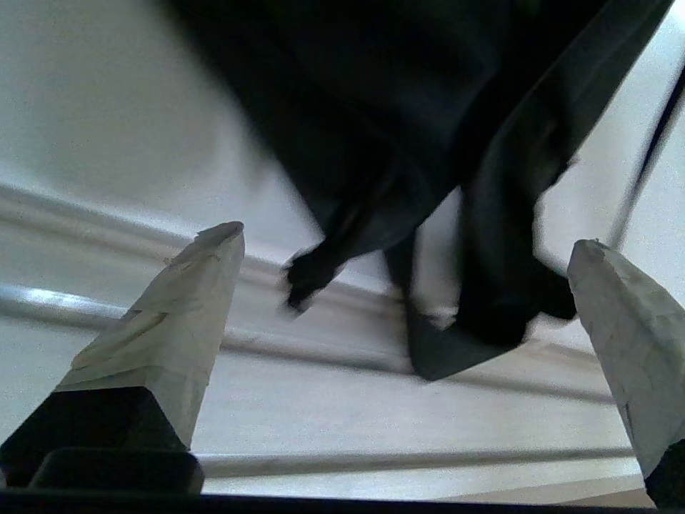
At what distance from the camera does the spot at (316, 338) appear?
A) 19 centimeters
B) 12 centimeters
C) 8 centimeters
A
I'm trying to tell which is farther from the camera, the spot at (345, 345) or the spot at (55, 217).
A) the spot at (345, 345)
B) the spot at (55, 217)
A
Range to the spot at (474, 173)?
A) 17 centimeters
B) 10 centimeters
A
Estimate the distance between the camera and the spot at (250, 131).
A) 18 centimeters
B) 58 centimeters
C) 27 centimeters
D) 39 centimeters
A
Going by depth from the camera, is the spot at (625, 176) the nearer one relative to the spot at (335, 412)?
A) No
B) Yes
A
How far is the spot at (55, 217) located from the spot at (335, 412)?
A) 20 centimeters
B) 12 centimeters
B
